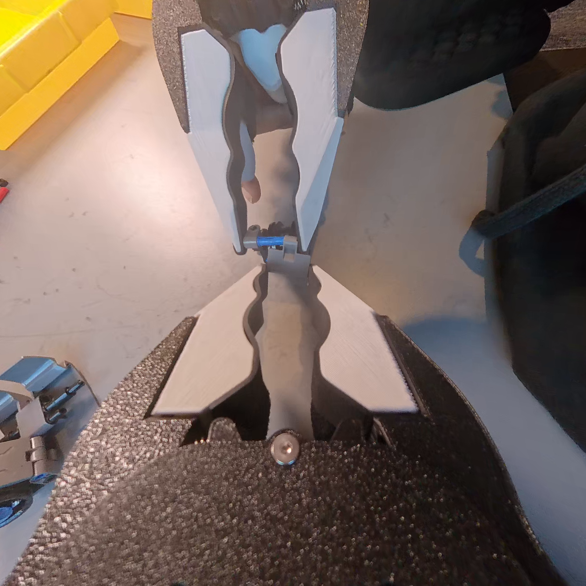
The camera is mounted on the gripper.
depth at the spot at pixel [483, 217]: 17cm.
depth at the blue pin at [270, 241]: 13cm.
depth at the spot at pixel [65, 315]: 19cm.
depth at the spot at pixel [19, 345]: 18cm.
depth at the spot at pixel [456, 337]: 15cm.
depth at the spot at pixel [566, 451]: 13cm.
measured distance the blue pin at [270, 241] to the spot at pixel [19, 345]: 21cm.
